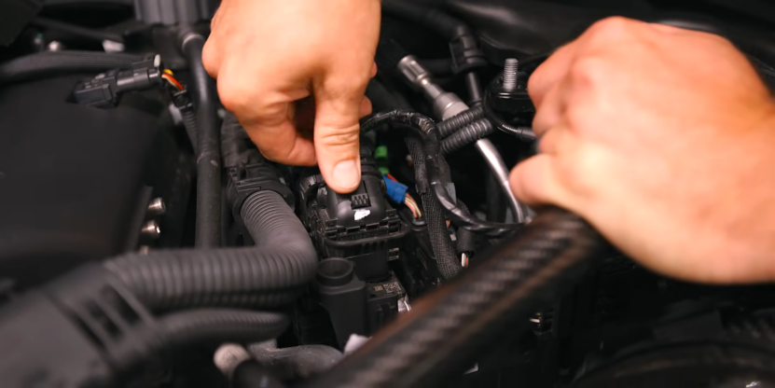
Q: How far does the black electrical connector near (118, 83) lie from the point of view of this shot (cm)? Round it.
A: 58 cm
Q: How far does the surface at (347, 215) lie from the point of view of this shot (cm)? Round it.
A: 49 cm
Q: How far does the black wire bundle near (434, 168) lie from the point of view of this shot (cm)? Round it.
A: 52 cm
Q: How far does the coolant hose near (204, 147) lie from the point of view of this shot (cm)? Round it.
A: 56 cm
